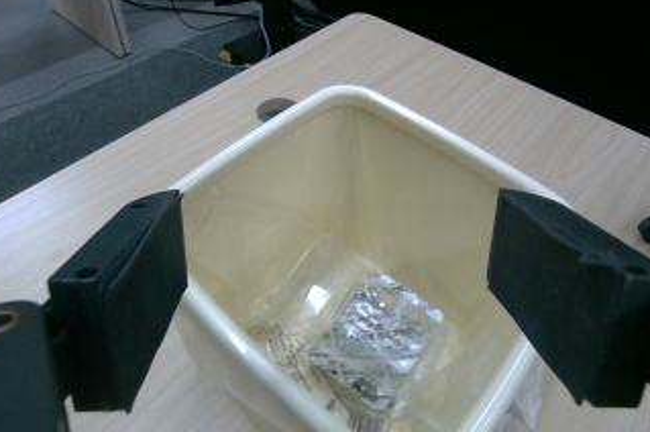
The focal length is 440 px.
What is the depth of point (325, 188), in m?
0.298
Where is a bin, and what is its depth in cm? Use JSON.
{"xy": [349, 174], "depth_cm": 29.9}
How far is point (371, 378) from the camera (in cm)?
28.4
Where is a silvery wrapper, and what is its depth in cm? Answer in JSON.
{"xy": [369, 349], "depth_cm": 29.5}
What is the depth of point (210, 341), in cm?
16.8
